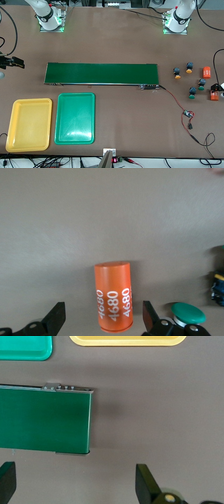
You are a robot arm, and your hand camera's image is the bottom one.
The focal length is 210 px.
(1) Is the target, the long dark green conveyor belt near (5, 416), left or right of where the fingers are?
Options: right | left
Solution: left
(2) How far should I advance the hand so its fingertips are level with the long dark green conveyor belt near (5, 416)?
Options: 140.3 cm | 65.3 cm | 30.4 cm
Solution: 30.4 cm
